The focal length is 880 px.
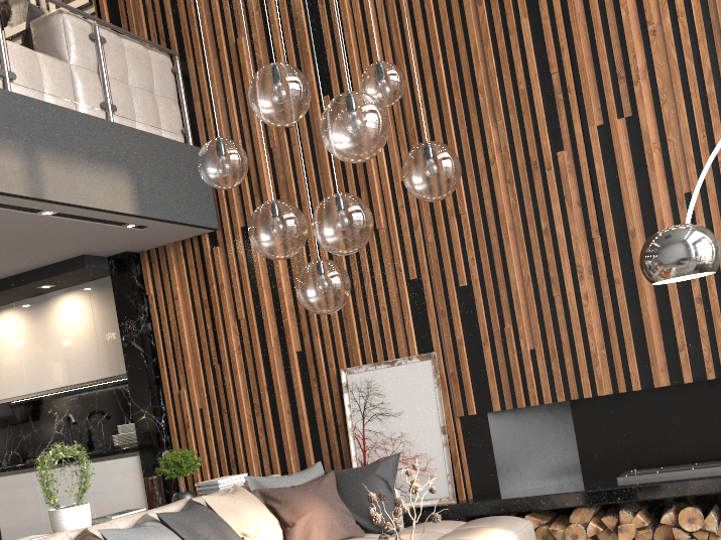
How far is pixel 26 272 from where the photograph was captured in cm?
701

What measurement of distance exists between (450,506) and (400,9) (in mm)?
3281

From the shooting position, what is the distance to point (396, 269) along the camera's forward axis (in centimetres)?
597

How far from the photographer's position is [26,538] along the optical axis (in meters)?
4.43

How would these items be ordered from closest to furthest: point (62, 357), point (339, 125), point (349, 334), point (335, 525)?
point (339, 125) → point (335, 525) → point (349, 334) → point (62, 357)

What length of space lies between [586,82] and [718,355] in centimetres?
181

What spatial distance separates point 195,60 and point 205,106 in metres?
0.37

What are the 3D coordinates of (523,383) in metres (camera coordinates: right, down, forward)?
(1.04, 0.72, 5.55)

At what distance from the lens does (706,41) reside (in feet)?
17.0

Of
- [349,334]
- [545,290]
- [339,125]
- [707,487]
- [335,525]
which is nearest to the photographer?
[339,125]

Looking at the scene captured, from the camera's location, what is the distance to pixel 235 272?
258 inches

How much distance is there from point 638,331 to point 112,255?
4.00 m

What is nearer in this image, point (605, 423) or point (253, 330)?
point (605, 423)

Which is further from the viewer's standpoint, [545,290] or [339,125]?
[545,290]

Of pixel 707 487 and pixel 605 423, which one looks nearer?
pixel 707 487

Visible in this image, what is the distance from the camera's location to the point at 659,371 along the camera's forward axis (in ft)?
17.0

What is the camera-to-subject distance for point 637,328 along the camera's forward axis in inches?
207

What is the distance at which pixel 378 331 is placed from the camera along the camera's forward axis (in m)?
6.03

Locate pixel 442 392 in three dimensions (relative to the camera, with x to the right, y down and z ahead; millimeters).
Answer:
(540, 809, 5778)

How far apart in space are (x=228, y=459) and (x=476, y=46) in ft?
11.1

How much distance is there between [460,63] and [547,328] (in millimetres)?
1799

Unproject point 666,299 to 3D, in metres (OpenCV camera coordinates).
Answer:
(1.80, 0.18, 5.20)

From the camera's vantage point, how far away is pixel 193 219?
6.40 metres
